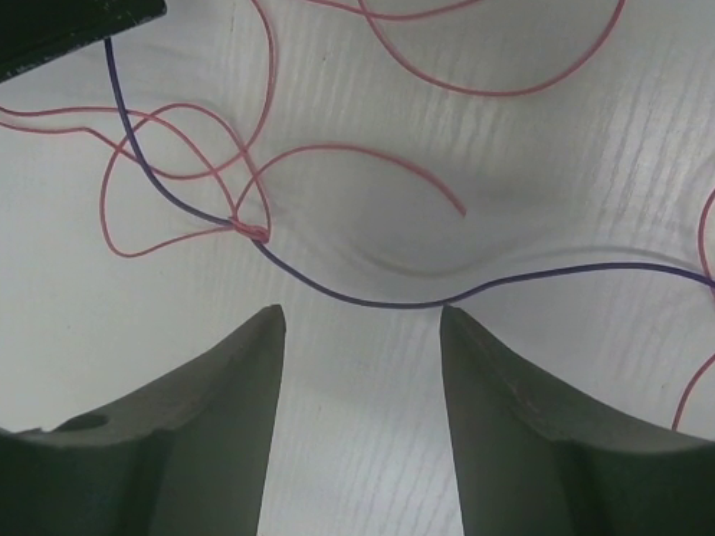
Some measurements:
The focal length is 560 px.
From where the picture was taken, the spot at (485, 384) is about 96 millimetres away.
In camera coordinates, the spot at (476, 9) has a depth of 168 millimetres.
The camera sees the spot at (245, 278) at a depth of 210 millimetres.
